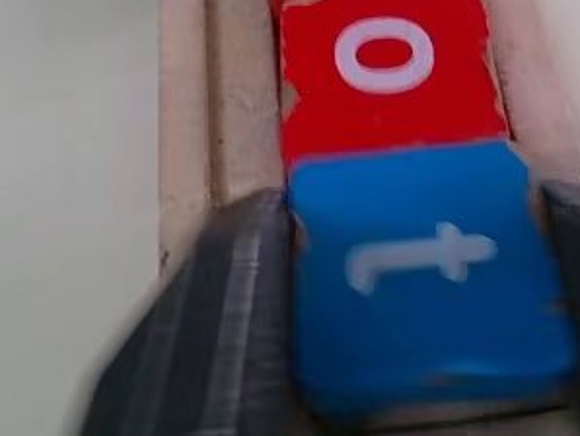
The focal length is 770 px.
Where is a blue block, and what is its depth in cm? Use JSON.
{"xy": [427, 271], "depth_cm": 8.7}
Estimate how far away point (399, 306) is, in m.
0.09
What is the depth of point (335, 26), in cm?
11.4
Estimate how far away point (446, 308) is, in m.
0.08
